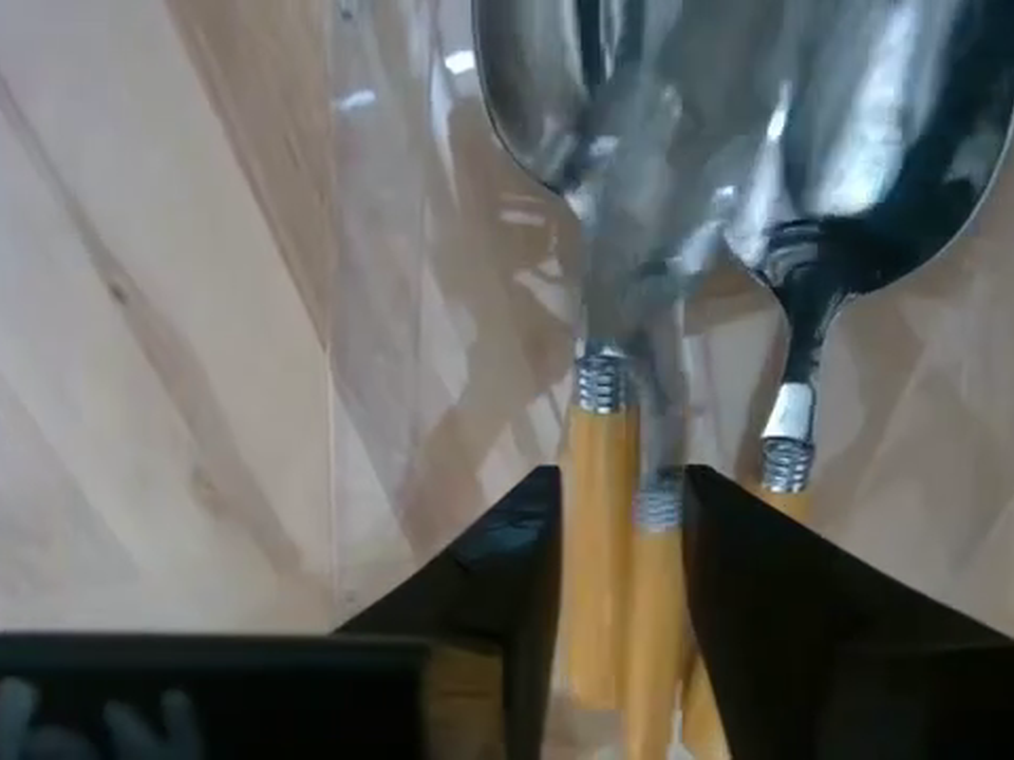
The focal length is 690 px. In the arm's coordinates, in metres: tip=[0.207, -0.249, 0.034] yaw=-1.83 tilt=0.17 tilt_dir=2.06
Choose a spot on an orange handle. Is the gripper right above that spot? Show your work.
Orange handle: at (601, 433)
Spot straight below the gripper: (623, 420)
Gap right in the picture: about -0.004 m
Gap up in the picture: about -0.003 m
Picture right, in the arm's axes = (cos(yaw), sin(yaw)) = (cos(-1.83), sin(-1.83)) = (-0.256, -0.967)
Picture up, in the arm's axes = (-sin(yaw), cos(yaw)) = (0.967, -0.256)
Move = gap right * picture right + gap up * picture up = -0.004 * (-0.256, -0.967) + (-0.003) * (0.967, -0.256) = (-0.002, 0.005) m
New position = tip + move = (0.207, -0.249) + (-0.002, 0.005) = (0.205, -0.244) m
Length of the move = sqrt((-0.002)^2 + 0.005^2) = 0.005 m
Lined up (within 0.02 m)? 0.005 < 0.02, so yes
